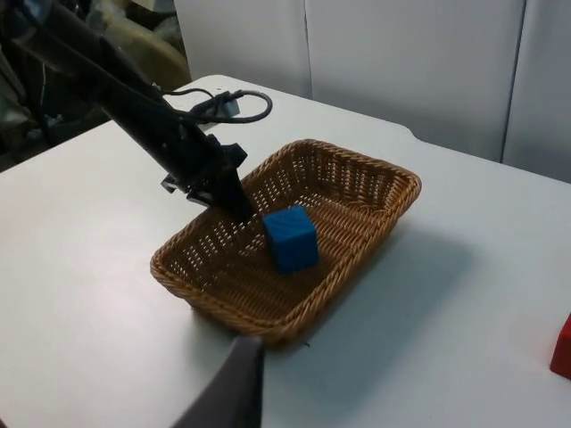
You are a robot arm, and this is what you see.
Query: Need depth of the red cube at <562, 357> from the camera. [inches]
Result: ~19.4 in.
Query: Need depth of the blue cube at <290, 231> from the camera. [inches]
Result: ~24.2 in.
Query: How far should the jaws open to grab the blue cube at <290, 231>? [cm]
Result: ~5.5 cm.
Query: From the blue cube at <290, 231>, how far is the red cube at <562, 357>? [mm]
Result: ~294 mm.
